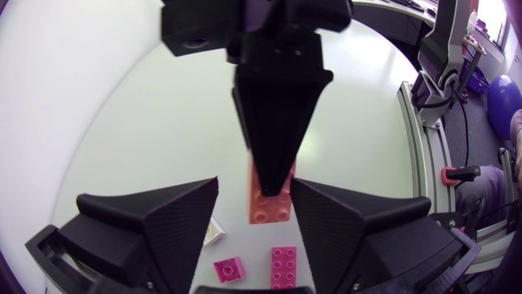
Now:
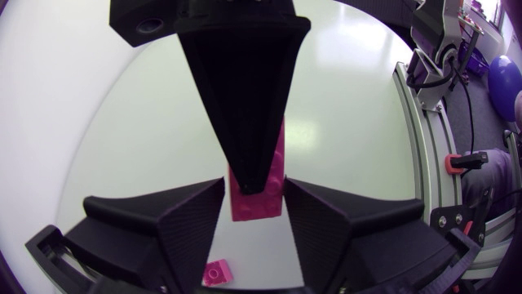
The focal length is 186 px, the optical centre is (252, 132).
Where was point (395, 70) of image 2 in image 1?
[400, 89]
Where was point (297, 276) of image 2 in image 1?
[306, 275]
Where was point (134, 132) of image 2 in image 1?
[144, 130]
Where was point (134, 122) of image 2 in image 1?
[144, 121]
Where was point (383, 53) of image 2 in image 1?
[387, 68]
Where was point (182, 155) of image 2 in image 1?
[196, 156]
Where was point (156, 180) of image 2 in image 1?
[168, 179]
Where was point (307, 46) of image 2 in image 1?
hidden
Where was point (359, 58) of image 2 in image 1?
[365, 73]
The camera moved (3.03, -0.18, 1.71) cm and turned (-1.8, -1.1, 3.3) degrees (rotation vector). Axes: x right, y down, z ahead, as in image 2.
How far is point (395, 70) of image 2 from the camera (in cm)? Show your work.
Match in image 1: (400, 89)
Lens distortion: too large to triangulate
Depth by eye: about 27.0 cm
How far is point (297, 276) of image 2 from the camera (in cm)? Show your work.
Match in image 1: (306, 275)
Lens distortion: too large to triangulate
Depth by eye: about 17.1 cm
